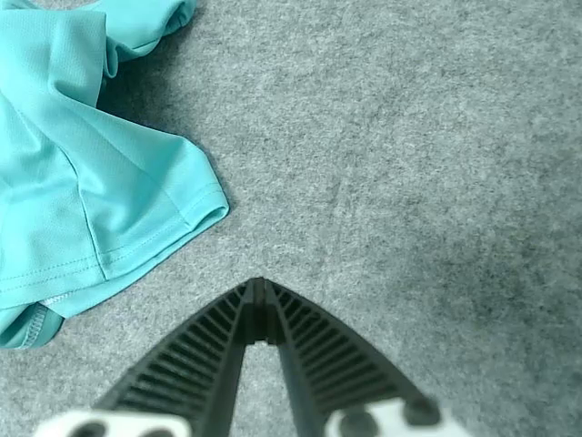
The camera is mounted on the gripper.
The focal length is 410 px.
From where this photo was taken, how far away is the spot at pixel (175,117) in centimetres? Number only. 27.6
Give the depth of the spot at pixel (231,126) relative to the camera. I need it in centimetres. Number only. 26.4
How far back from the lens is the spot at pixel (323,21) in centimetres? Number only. 26.4
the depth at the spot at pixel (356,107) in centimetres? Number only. 24.4
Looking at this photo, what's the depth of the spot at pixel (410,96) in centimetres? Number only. 23.7
